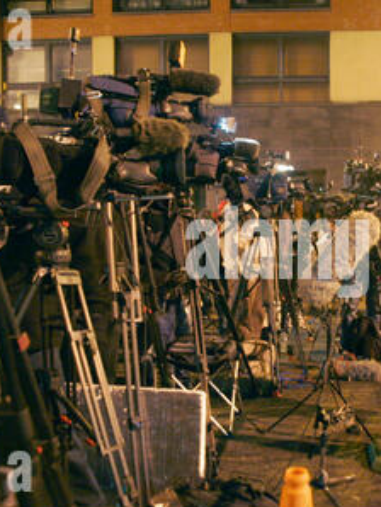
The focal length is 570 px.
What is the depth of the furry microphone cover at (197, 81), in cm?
349.2
